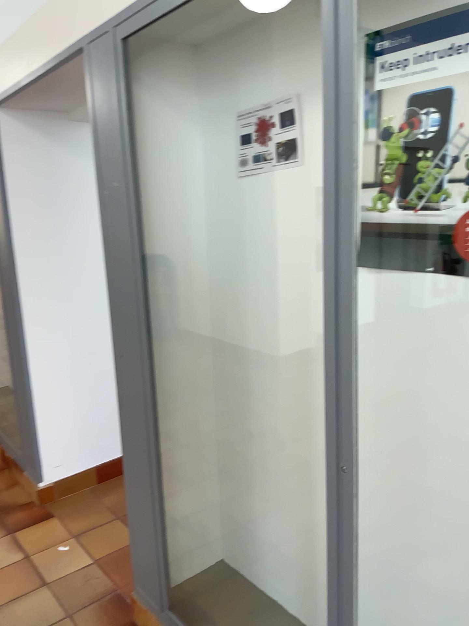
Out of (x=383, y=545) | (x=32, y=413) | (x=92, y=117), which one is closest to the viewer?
(x=383, y=545)

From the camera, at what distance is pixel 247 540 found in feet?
6.82

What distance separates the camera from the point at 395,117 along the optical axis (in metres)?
1.28

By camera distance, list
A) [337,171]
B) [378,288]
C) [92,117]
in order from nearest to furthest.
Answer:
[337,171] < [378,288] < [92,117]

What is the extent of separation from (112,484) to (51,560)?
0.68 m

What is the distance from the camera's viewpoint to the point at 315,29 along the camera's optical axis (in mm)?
1399

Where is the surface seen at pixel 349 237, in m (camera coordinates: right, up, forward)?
(0.22, 0.13, 0.99)

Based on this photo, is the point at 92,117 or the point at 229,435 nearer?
the point at 92,117

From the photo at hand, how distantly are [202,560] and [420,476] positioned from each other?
1215mm

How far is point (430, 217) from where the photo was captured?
124 cm

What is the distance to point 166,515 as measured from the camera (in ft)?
6.86

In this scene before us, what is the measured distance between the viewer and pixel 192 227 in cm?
199

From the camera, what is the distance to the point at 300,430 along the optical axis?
172 cm

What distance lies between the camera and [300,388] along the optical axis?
1.69 m

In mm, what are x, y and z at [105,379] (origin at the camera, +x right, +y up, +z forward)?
(-788, -447, 3189)

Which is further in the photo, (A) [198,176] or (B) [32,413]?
(B) [32,413]

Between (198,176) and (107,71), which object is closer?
(107,71)

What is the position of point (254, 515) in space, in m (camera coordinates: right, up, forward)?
(0.08, -0.81, 2.01)

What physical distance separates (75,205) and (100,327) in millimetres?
732

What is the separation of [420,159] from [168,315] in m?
1.08

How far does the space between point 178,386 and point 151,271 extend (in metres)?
0.47

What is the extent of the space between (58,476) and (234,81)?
2429 mm

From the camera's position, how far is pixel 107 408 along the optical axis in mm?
3199
